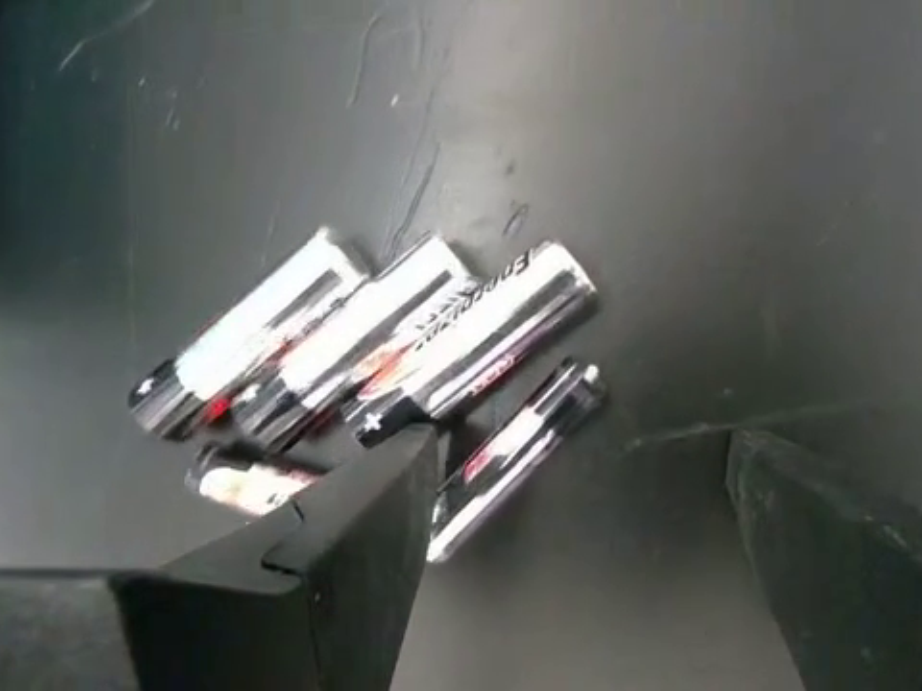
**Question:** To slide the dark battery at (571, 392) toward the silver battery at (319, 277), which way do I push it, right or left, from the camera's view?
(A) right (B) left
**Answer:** B

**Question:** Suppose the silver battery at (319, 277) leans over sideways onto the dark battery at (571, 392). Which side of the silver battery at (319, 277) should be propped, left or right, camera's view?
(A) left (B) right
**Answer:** B

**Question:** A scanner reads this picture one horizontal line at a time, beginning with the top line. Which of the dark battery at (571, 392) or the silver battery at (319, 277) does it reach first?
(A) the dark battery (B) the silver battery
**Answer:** B

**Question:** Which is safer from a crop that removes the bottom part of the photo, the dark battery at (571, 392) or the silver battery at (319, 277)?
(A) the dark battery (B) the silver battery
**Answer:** B

